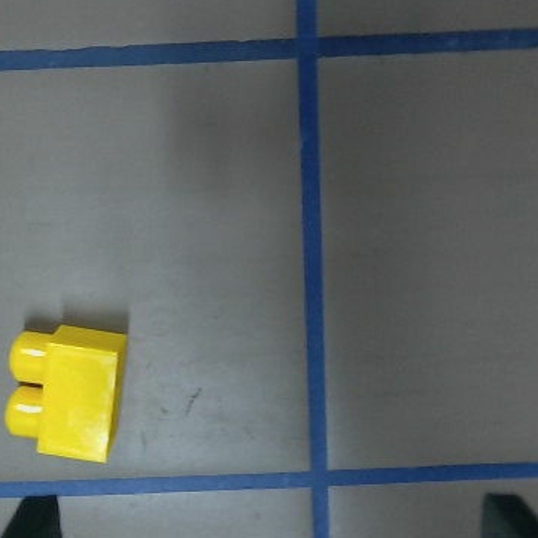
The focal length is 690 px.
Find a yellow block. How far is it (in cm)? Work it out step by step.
Position in the image: (66, 370)
Edges: (55, 455), (71, 327)
Span in pixels = √((71 - 55)² + (455 - 327)²) = 129 px
Physical span ≈ 6.5 cm
Depth = focal length × physical span / span in pixels = 690 × 6.5 / 129 = 34.8 cm
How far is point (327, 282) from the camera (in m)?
0.360
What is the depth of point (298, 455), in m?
0.379
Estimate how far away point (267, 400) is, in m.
0.373
